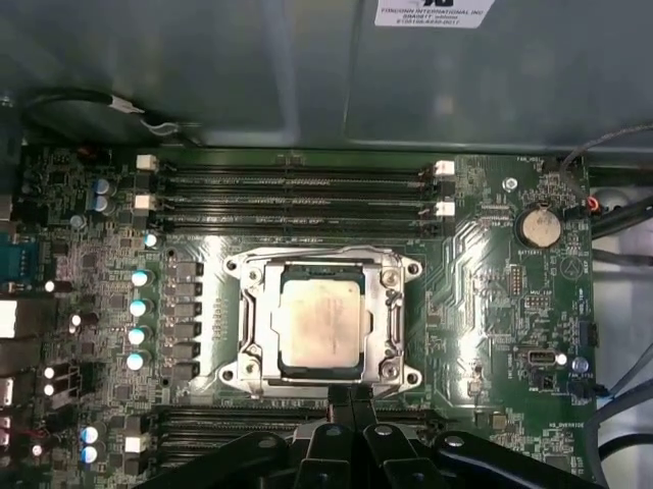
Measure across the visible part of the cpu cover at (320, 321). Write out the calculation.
True size ≈ 8.2 cm
Endpoints: (240, 321), (403, 321)
Size in the image = 403 - 240 = 163 px
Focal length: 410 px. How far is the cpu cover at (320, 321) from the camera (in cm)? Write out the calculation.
Depth = focal length * true size / size in the image = 410 * 8.2 / 163 = 20.6 cm
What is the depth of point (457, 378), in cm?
20.7
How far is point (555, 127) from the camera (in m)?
0.186
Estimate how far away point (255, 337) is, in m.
0.202
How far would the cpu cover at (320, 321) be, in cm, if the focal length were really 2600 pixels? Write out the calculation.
Depth = focal length * true size / size in the image = 2600 * 8.2 / 163 = 130.8 cm
